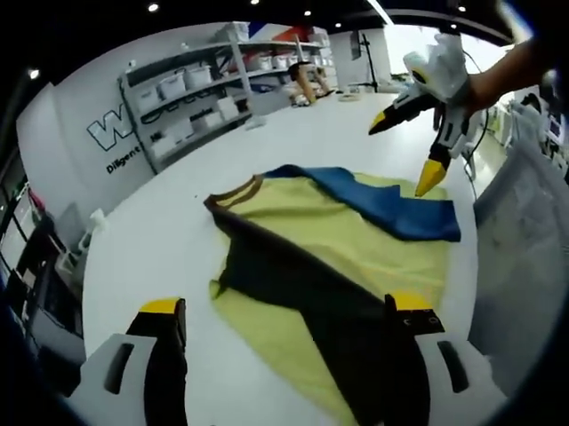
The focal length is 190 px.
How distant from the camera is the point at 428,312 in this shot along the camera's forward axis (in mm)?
67

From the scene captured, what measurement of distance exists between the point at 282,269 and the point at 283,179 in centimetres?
21.2

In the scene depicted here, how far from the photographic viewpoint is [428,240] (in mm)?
200

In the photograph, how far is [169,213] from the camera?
42.6cm

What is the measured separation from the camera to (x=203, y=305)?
20.7cm

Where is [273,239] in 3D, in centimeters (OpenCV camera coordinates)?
(-2.0, 3.6, 24.8)

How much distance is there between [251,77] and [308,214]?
11.472 ft

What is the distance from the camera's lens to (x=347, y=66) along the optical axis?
359.0 centimetres

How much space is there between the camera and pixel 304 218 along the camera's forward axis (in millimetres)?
289

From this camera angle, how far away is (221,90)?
8.013 feet

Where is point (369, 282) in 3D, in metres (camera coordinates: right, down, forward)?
(0.090, 0.078, 0.186)

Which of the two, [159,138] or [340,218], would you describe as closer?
[340,218]

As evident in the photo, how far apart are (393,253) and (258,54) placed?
3.87 meters

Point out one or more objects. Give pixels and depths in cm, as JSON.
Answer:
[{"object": "white worktop", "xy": [160, 240], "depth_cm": 34.4}, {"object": "garment", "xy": [347, 257], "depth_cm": 21.8}]

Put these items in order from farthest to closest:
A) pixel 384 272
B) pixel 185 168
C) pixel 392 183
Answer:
pixel 185 168 → pixel 392 183 → pixel 384 272

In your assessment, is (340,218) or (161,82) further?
(161,82)

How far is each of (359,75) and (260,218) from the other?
5.03m

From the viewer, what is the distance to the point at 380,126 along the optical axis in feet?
0.83
